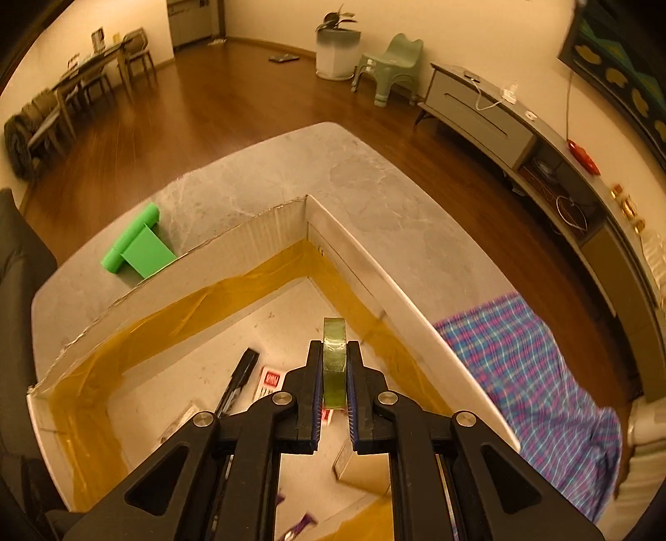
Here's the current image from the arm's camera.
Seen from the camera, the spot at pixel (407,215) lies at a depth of 33 cm.
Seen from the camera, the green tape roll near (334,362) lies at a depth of 10 cm.
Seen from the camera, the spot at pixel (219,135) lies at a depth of 112 cm.
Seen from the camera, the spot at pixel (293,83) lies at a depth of 148 cm.
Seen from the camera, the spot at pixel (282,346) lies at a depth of 24 cm.
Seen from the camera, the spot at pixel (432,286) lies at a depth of 28 cm.
